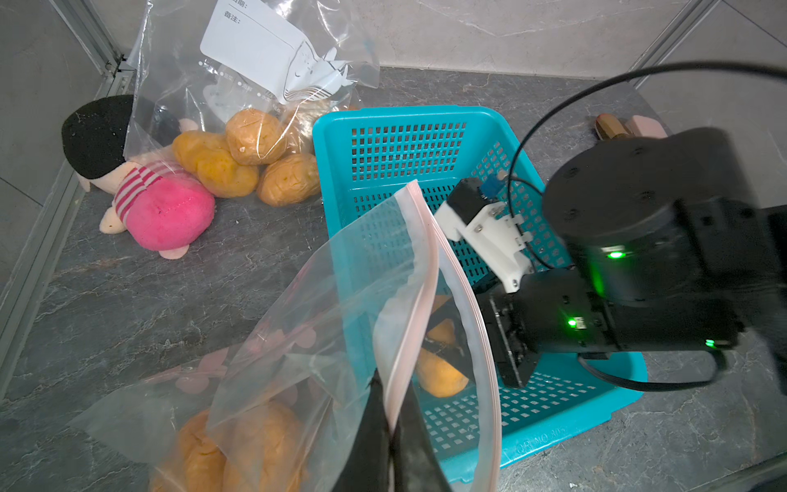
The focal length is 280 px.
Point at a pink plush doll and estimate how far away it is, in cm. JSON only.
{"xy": [162, 207], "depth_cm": 29.2}
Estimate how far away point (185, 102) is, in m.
0.281
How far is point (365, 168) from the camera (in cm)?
39.0
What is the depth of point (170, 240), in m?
0.308
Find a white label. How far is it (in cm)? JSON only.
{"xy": [250, 39], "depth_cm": 27.0}
